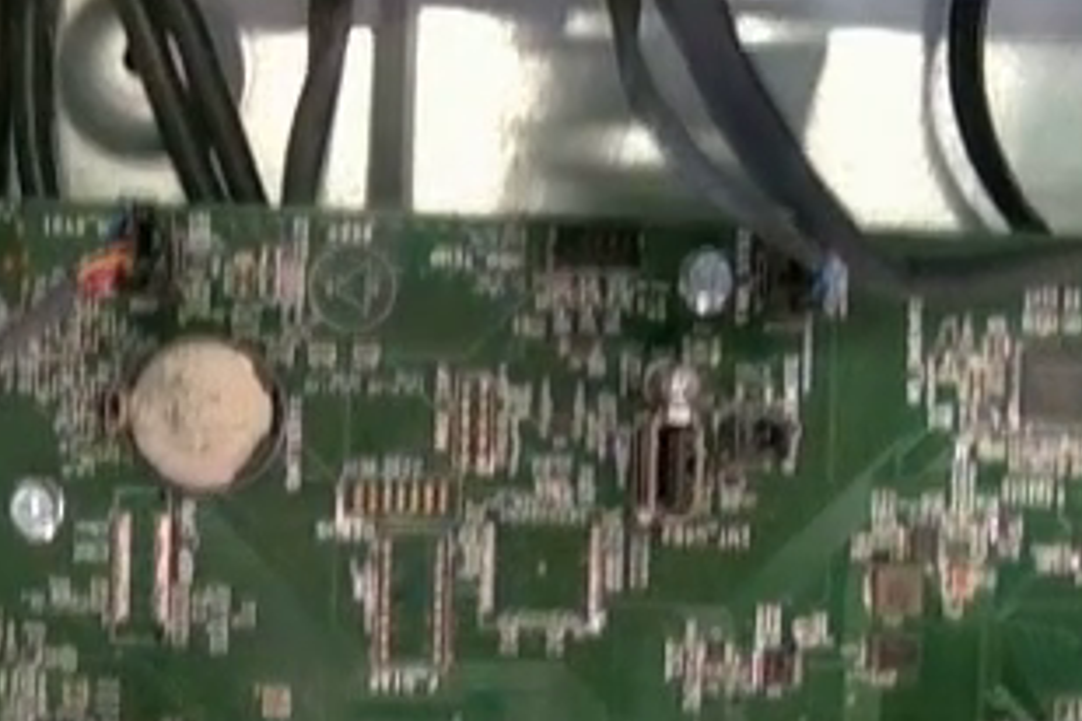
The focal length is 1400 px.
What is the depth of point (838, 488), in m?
0.200
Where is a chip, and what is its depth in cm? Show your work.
Location: (1059, 372)
Edge pixels: (1057, 341), (1057, 428)
Size in the image = 428 - 341 = 87 px
Physical size ≈ 1.3 cm
Depth = focal length * physical size / size in the image = 1400 * 1.3 / 87 = 20.9 cm
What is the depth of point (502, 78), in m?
0.213
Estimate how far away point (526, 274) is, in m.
0.199
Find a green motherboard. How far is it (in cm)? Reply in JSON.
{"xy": [558, 572], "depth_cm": 19.9}
